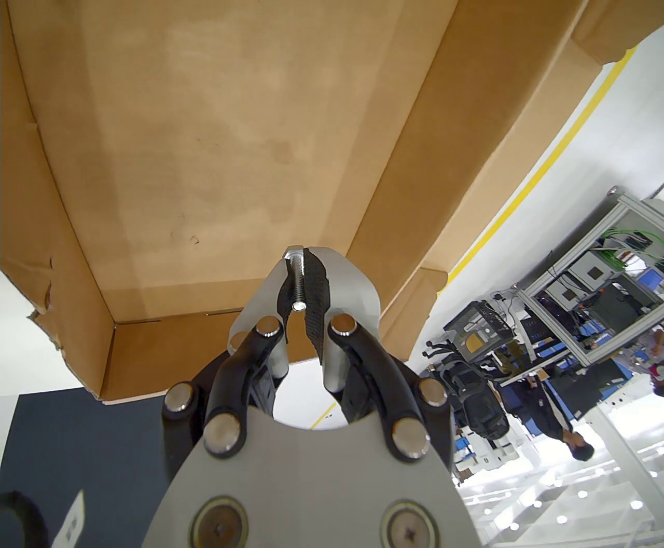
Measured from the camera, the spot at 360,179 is 18.7 centimetres away.
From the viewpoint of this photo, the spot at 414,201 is 17.1 centimetres away.
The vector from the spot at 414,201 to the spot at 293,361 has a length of 16.7 centimetres.
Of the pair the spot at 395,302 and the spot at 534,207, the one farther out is the spot at 534,207.
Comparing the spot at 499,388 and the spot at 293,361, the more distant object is the spot at 499,388.
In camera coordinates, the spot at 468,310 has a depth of 254.1 centimetres.
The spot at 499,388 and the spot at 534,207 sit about 192.8 centimetres from each other.
